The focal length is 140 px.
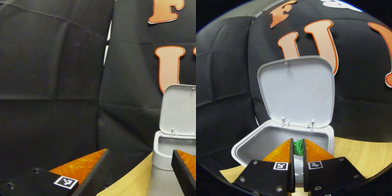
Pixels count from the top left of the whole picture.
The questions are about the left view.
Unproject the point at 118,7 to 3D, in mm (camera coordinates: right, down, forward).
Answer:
(85, -760, 781)

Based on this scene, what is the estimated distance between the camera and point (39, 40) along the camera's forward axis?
1.694 ft

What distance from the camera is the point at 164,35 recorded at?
60.9cm

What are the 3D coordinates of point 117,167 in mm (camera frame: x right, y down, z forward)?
(96, 565, 828)

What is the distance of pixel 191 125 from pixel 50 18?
82.9cm

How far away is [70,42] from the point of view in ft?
2.063

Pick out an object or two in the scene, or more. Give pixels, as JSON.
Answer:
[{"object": "bin", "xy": [163, 183]}]

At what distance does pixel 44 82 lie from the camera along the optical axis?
22.84 inches

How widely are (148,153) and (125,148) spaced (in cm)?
15.0

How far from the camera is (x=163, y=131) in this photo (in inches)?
18.02

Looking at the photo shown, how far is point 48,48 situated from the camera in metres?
0.561

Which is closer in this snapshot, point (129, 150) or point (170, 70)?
point (170, 70)

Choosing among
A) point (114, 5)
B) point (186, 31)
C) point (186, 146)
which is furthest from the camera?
point (114, 5)

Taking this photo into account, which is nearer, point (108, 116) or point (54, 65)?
point (54, 65)

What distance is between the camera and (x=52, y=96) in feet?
2.034

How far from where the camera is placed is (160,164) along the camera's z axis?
29.3 centimetres

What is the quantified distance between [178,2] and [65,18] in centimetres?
68.5

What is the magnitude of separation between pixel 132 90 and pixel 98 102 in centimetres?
23.5
